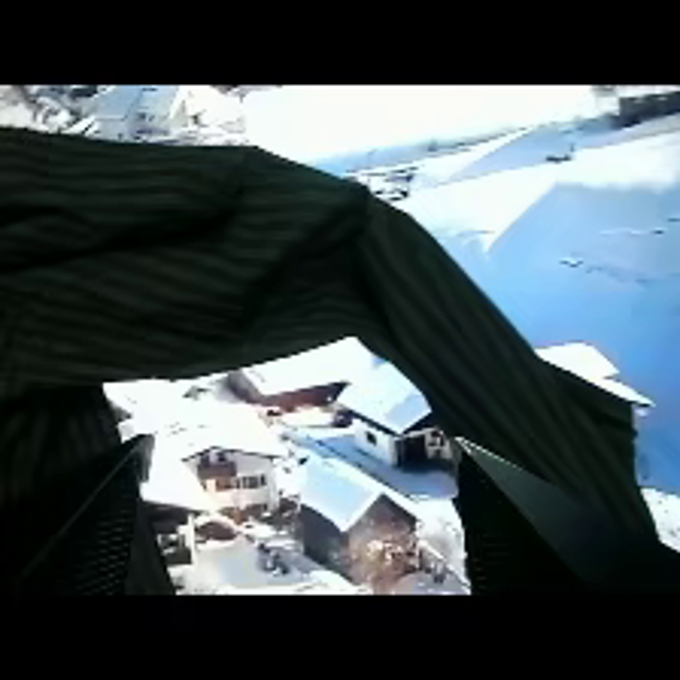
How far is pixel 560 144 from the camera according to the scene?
16.23 inches

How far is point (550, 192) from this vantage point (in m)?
0.414

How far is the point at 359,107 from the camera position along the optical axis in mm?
425

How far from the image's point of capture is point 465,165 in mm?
419

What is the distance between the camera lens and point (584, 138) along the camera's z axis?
410mm

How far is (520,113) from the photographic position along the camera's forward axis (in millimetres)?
414

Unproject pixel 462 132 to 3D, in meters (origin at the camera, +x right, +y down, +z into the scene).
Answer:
(0.101, -0.148, 0.418)

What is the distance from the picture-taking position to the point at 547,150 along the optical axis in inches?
16.28

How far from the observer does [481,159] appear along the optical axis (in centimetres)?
41.8

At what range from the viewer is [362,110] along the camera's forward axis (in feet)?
1.395
